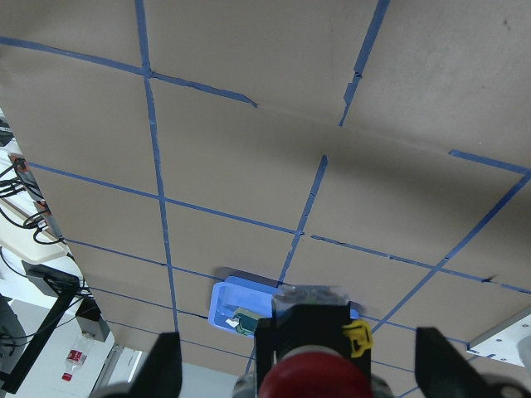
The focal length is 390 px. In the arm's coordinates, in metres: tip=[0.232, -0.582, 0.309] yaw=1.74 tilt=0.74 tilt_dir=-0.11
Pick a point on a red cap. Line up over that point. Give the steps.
Red cap: pixel (310, 375)
Where the gripper would land: (295, 337)
Error right in the picture: about 0.008 m
Error up in the picture: about 0.026 m, after correcting for the viewing angle (in raw pixels, the point is below the landing spot)
Picture right, in the arm's axes = (cos(yaw), sin(yaw)) = (cos(1.74), sin(1.74)) = (-0.168, 0.986)
Picture up, in the arm's axes = (-sin(yaw), cos(yaw)) = (-0.986, -0.168)
Move = error right * picture right + error up * picture up = 0.008 * (-0.168, 0.986) + 0.026 * (-0.986, -0.168) = (-0.027, 0.004) m
Goal = tip + move = (0.232, -0.582) + (-0.027, 0.004) = (0.205, -0.578) m
Length of the move = sqrt((-0.027)^2 + 0.004^2) = 0.027 m
Lined up before moving (within 0.02 m)? 0.027 >= 0.02, so no
